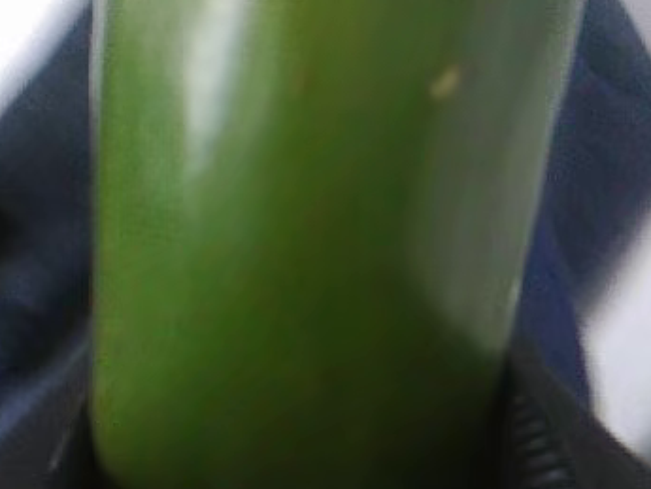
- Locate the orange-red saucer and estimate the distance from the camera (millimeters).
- Not in view.
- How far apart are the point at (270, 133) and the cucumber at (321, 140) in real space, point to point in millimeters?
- Approx. 4mm.
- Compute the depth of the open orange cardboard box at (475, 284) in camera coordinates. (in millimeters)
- Not found.
